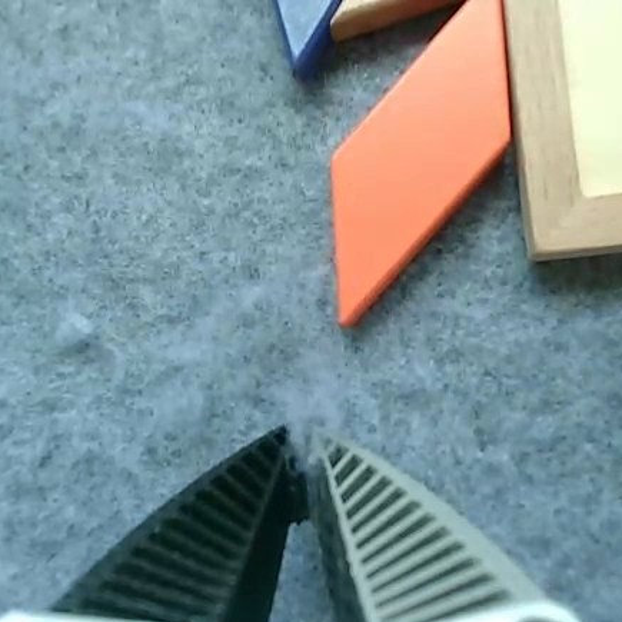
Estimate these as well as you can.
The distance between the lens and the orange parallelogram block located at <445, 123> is 12.6cm.
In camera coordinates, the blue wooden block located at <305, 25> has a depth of 13.1cm.
